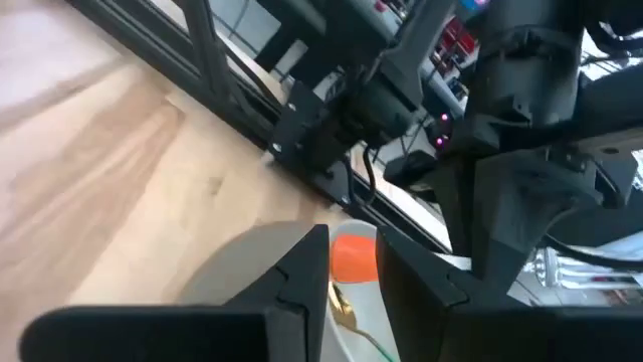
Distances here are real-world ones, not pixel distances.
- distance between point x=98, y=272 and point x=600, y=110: 28.3 cm
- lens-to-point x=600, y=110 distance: 14.6 cm
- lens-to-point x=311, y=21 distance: 72.7 cm
